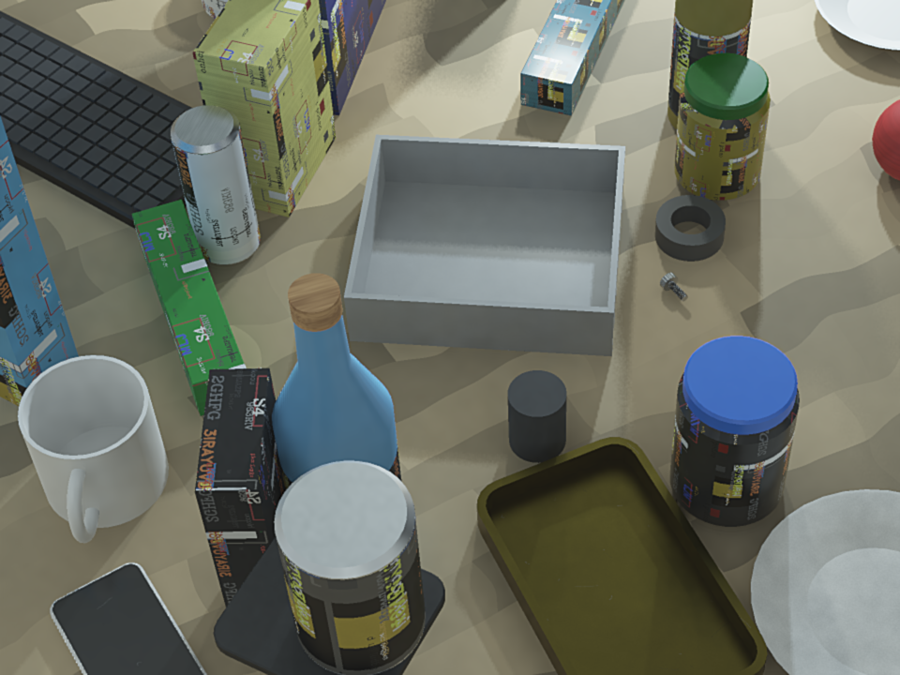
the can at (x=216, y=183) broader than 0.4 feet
no
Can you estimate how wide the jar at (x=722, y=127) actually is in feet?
approximately 0.2 feet
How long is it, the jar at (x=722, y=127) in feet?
approximately 0.4 feet
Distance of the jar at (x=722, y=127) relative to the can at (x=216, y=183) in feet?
approximately 1.3 feet
